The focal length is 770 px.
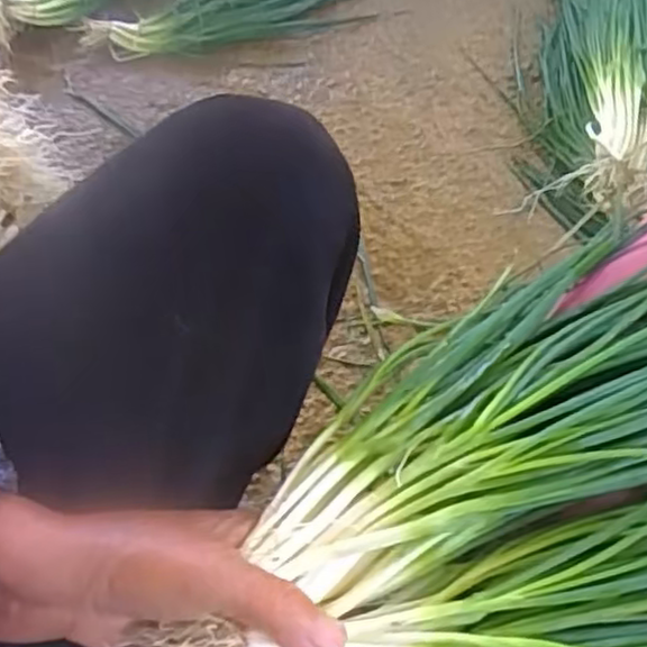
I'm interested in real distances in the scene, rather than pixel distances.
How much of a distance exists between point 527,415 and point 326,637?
0.123 metres

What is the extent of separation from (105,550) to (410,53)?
75.7 cm

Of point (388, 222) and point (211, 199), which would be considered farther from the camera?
point (388, 222)

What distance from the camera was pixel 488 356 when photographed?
14.24 inches

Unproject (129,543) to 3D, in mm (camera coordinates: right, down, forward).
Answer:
(-76, 86, 307)

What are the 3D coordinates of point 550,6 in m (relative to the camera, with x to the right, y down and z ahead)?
(0.282, -0.394, 0.926)

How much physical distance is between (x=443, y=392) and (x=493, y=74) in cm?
63.7

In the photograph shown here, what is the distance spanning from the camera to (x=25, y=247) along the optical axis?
1.143ft

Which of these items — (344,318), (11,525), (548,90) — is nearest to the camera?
(11,525)

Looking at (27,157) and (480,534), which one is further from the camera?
(27,157)

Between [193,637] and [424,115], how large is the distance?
2.244ft

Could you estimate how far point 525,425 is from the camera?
329 millimetres

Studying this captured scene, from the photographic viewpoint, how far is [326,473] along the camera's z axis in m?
0.340

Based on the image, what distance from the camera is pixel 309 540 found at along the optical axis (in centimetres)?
32.5

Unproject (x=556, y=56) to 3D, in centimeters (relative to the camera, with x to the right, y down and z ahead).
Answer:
(27.1, -31.0, 86.9)

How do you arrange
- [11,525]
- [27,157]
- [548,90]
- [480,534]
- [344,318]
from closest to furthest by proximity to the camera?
[11,525], [480,534], [27,157], [344,318], [548,90]

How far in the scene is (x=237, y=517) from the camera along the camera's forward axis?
13.25 inches

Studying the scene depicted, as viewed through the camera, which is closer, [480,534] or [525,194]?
[480,534]

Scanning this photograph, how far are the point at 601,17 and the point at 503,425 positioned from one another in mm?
668

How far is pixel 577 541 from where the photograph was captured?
0.323 m

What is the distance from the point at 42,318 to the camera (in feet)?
1.178

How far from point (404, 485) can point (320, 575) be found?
0.051 meters

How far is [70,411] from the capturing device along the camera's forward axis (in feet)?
1.209
